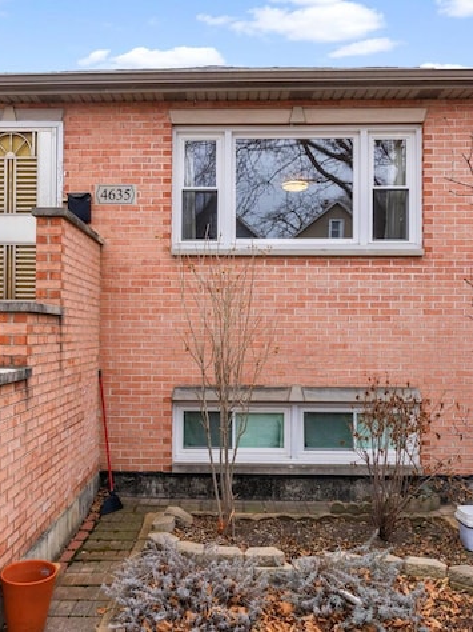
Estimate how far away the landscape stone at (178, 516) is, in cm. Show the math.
Edge pixels: (166, 507), (191, 524)
True size ~ 27.5 cm
Apparent size = sqrt((191 - 166)**2 + (524 - 507)**2) = 30 px
Focal length ~ 510 px
Distance = focal length * true size / apparent size = 510 * 27.5 / 30 = 467.5 cm
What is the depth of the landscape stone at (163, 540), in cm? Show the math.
Edge pixels: (147, 537), (179, 541)
True size ~ 24.6 cm
Apparent size = sqrt((179 - 147)**2 + (541 - 537)**2) = 32 px
Distance = focal length * true size / apparent size = 510 * 24.6 / 32 = 392.1 cm
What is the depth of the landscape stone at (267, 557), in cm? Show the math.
Edge pixels: (246, 556), (285, 556)
True size ~ 28.4 cm
Apparent size = 285 - 246 = 39 px
Distance = focal length * true size / apparent size = 510 * 28.4 / 39 = 371.4 cm
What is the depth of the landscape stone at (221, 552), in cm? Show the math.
Edge pixels: (204, 552), (243, 554)
True size ~ 28.5 cm
Apparent size = sqrt((243 - 204)**2 + (554 - 552)**2) = 39 px
Distance = focal length * true size / apparent size = 510 * 28.5 / 39 = 372.7 cm
